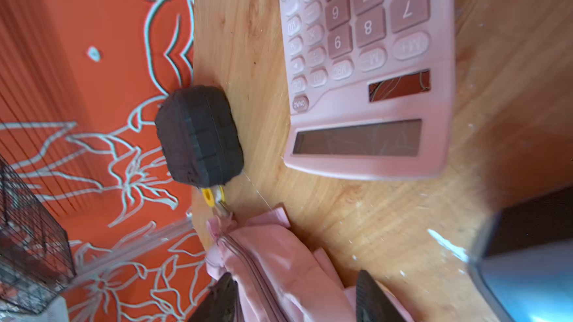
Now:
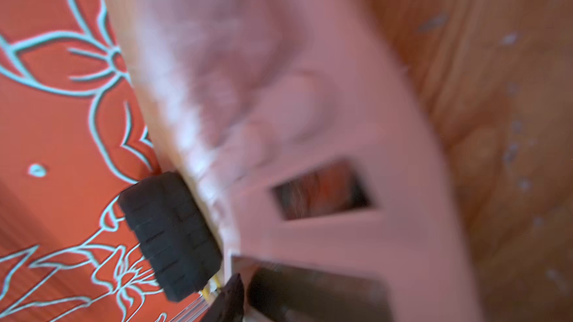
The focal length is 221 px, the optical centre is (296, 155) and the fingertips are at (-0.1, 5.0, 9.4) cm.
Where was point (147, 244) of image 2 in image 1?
[195, 135]
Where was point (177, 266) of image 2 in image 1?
[214, 158]
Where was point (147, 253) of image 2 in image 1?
[193, 142]
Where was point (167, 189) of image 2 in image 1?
[214, 98]
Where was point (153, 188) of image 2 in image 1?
[204, 94]
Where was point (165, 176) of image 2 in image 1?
[211, 88]
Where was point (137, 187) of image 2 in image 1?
[193, 89]
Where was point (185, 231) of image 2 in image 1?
[223, 135]
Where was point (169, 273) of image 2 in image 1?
[207, 161]
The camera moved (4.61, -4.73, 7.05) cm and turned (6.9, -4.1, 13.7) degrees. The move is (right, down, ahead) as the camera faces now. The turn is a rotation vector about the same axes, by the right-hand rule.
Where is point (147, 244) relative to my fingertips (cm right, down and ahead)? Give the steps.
In image 1: (195, 135)
Lens distortion: small
Corrected for the turn = (195, 135) rotated by (-6.9, 4.1, -13.7) degrees = (215, 184)
Shift in x = 215 - 147 = 68 px
Pixels from centre = 215 - 296 = -81 px
Depth = (focal length × move right - pixels from centre × move ahead) / shift = (221 × 4.61 - (-81) × 7.05) / 68 = (1018.81 - (-571.05)) / 68 = 1589.86 / 68 = 23.4 cm
Right of the camera ≈ -15.8 cm
Down from the camera ≈ 8.8 cm
Offset = (right, down, depth) - fingertips = (-15.8, 8.8, 23.4) - (-0.1, 5.0, 9.4) = (-15.7, 3.8, 14.0) cm
Would the fingertips close on that exact spot? no
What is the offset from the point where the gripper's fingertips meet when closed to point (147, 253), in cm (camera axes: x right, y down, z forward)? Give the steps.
In image 1: (193, 142)
Lens distortion: small
Corrected for the turn = (193, 142) rotated by (-6.9, 4.1, -13.7) degrees = (214, 191)
Shift in x = 214 - 147 = 67 px
Pixels from centre = 214 - 296 = -82 px
Depth = (focal length × move right - pixels from centre × move ahead) / shift = (221 × 4.61 - (-82) × 7.05) / 67 = (1018.81 - (-578.1)) / 67 = 1596.91 / 67 = 23.8 cm
Right of the camera ≈ -16.0 cm
Down from the camera ≈ 10.0 cm
Offset = (right, down, depth) - fingertips = (-16.0, 10.0, 23.8) - (-0.1, 5.0, 9.4) = (-15.9, 5.0, 14.4) cm
Would the fingertips close on that exact spot? no
